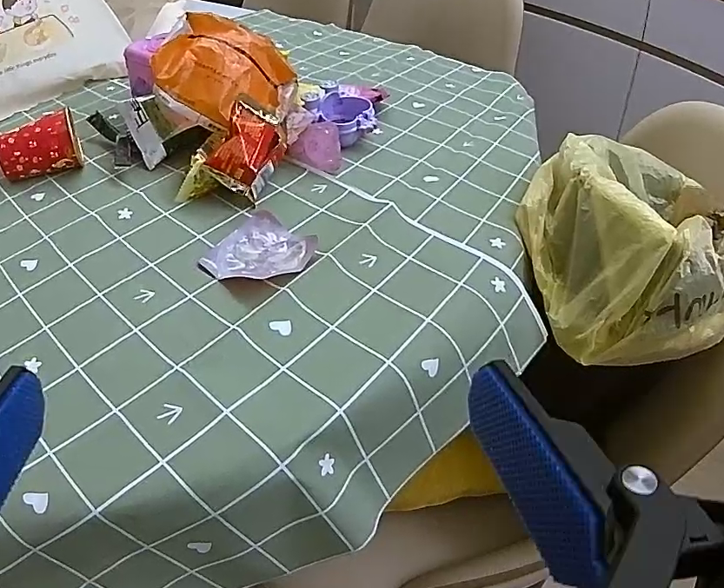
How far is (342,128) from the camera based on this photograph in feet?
1.759

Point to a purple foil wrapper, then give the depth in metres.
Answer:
[258, 256], 0.414 metres

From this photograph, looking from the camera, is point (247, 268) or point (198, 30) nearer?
point (247, 268)

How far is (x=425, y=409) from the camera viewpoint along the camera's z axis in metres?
0.376

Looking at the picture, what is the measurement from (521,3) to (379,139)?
2.322 ft

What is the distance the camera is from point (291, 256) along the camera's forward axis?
418 millimetres

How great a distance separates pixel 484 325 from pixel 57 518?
32.2cm

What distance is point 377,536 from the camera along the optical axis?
1.919ft

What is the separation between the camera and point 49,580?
254 mm

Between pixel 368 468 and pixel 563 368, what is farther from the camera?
pixel 563 368

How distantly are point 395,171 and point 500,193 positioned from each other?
110mm

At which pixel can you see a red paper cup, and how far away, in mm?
[37,145], 441 mm

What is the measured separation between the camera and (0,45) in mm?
549

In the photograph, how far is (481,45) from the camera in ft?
3.551

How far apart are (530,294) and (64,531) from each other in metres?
0.404

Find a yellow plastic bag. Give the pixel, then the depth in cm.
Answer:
(620,263), 40.8 cm

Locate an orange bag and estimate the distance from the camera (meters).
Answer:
(215,68), 0.476 meters

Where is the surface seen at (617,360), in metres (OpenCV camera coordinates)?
(0.227, 0.063, 0.431)

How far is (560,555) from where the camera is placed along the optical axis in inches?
3.14

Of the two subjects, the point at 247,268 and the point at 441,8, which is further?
the point at 441,8

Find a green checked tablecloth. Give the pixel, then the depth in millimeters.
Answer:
(102, 333), 345 millimeters

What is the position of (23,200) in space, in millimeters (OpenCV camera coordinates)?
(-332, -87, 444)
